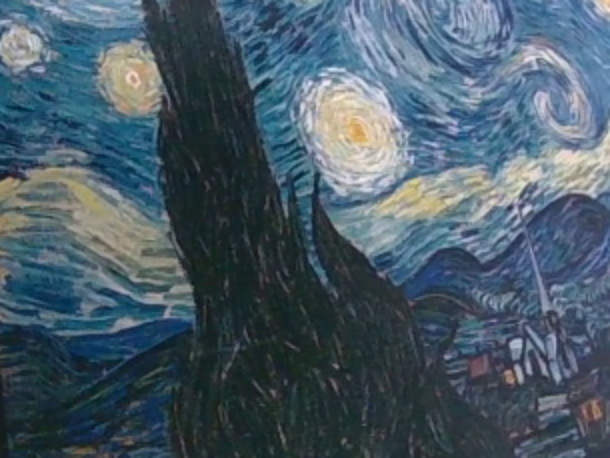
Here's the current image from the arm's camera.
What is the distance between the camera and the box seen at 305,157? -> 17.2 cm
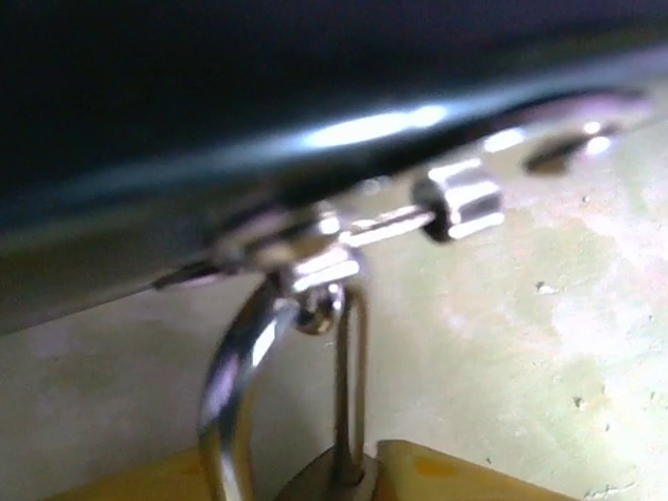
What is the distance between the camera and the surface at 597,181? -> 14.2 cm
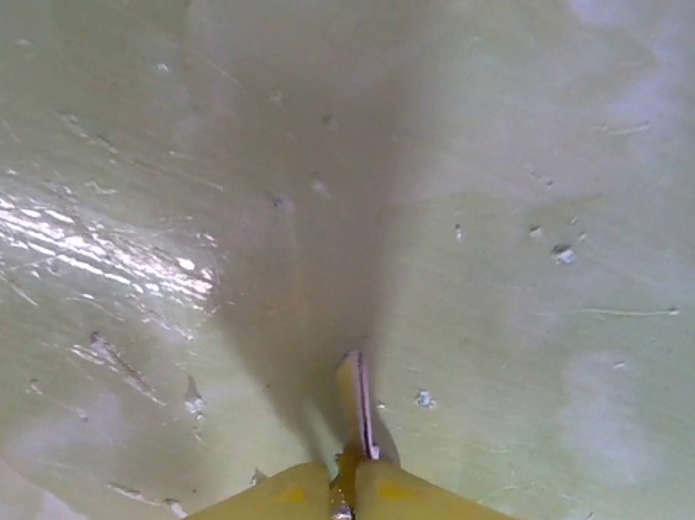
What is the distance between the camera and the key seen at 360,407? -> 9.3 cm
